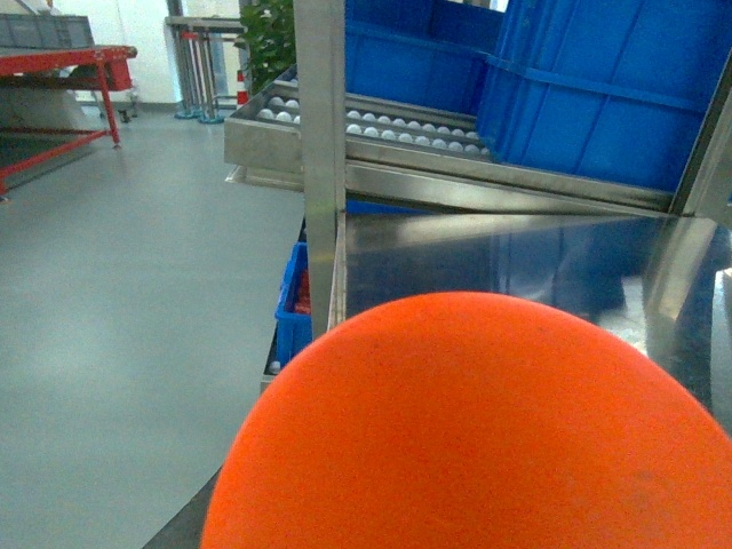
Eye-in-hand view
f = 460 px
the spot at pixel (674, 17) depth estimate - 704 mm
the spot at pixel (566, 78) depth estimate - 740 mm
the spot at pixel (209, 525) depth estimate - 66 mm
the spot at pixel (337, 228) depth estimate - 701 mm
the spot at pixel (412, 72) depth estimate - 1172 mm
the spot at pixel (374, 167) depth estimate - 735 mm
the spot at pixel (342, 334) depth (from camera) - 76 mm
